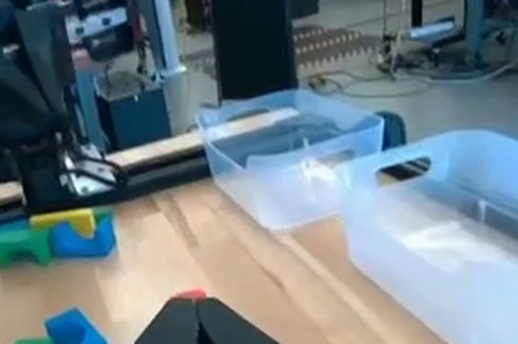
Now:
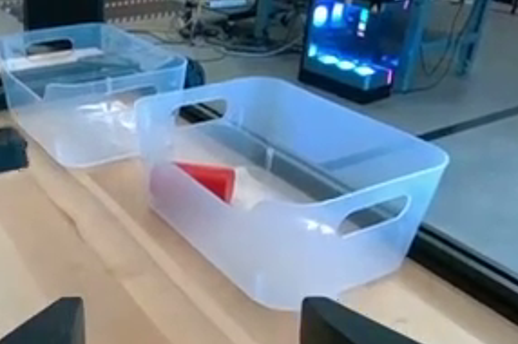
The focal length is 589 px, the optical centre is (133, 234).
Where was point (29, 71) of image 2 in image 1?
[229, 139]
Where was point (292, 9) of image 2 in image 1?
[510, 26]
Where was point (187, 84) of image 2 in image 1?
[386, 143]
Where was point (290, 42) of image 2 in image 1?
[511, 62]
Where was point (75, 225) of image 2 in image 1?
[282, 285]
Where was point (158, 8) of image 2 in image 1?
[353, 46]
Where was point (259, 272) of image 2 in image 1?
[474, 332]
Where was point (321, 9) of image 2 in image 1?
out of view
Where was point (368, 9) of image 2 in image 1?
out of view
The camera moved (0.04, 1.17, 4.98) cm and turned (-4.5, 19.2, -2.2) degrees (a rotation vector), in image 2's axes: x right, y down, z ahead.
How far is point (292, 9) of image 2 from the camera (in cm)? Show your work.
Same point in image 1: (510, 26)
Lens distortion: small
Without the rotation = (510, 26) rotated by (4.5, -19.2, 2.2) degrees = (287, 15)
Shift in y = 15 - 9 = 6 px, too small to triangulate
Estimated depth ~ 391.8 cm
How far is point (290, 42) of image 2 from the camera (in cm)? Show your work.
Same point in image 1: (511, 62)
Lens distortion: small
Without the rotation = (511, 62) rotated by (4.5, -19.2, 2.2) degrees = (286, 48)
Shift in y = 48 - 42 = 6 px, too small to triangulate
Estimated depth ~ 394.1 cm
